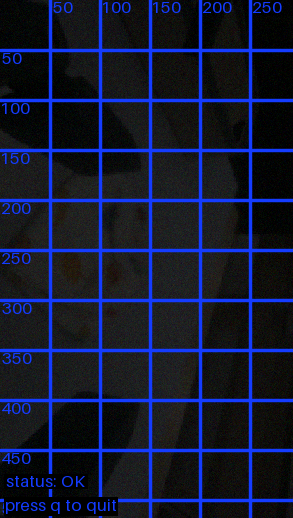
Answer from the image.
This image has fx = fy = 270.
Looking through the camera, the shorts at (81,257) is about 10.5 in away.
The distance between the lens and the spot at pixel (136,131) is 13.7 in.
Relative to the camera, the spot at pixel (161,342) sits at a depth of 15.6 in.
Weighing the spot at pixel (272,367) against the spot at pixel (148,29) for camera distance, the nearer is the spot at pixel (148,29).
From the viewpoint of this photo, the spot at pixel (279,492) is 44.0 in away.
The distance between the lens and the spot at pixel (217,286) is 24.6 in.
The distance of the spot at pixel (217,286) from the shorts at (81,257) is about 17.1 in.
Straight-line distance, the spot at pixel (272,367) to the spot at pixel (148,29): 61.7 in.
